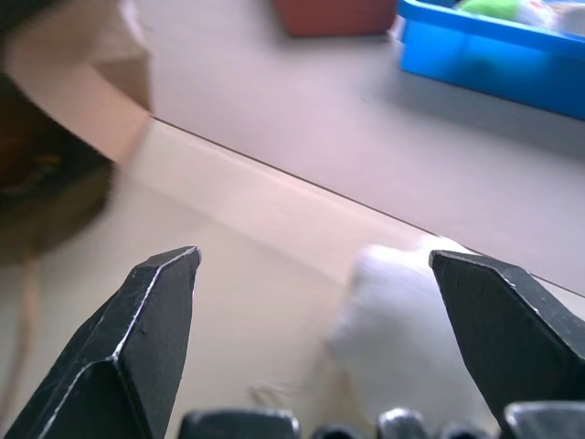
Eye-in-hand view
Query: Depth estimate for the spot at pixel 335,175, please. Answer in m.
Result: 0.232 meters
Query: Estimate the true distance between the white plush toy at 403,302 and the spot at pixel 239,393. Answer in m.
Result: 0.078 meters
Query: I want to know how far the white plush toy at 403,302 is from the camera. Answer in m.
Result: 0.118 meters
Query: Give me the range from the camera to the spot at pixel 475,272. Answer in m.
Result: 0.082 meters
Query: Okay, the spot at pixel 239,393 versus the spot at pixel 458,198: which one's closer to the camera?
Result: The spot at pixel 239,393
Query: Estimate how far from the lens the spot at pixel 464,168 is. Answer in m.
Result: 0.245 meters
